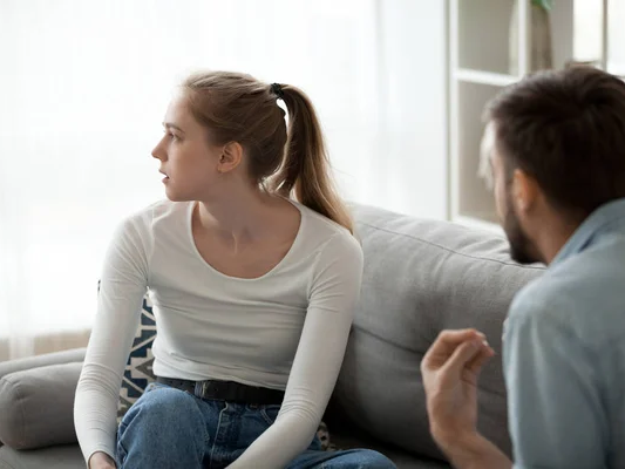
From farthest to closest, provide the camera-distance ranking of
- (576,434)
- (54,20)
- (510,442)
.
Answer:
(54,20), (510,442), (576,434)

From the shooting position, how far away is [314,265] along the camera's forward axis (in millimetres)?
2023

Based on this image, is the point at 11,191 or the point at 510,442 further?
the point at 11,191

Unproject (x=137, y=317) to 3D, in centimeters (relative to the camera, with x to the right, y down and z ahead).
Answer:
(-36, 17, 209)

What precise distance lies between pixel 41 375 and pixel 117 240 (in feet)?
1.41

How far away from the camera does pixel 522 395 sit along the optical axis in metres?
1.19

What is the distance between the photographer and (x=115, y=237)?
2.08m

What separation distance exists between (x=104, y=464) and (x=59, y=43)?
176 cm

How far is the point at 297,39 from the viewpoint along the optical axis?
360cm

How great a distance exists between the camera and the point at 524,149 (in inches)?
49.0

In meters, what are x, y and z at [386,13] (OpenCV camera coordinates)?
(0.27, -0.80, 3.70)

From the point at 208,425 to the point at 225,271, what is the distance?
312 mm

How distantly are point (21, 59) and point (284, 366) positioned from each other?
1.62 m

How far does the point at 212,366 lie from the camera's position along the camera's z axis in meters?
2.07

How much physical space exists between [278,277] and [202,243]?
0.59 ft

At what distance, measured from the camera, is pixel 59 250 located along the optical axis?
3384mm

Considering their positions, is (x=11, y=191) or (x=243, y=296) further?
(x=11, y=191)

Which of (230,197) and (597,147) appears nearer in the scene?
(597,147)

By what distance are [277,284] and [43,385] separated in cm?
61

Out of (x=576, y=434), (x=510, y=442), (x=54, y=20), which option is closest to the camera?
(x=576, y=434)

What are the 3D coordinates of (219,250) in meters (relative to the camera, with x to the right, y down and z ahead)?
(-0.19, 0.03, 2.09)

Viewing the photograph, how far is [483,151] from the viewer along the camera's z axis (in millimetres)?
1341

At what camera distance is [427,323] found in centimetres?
205
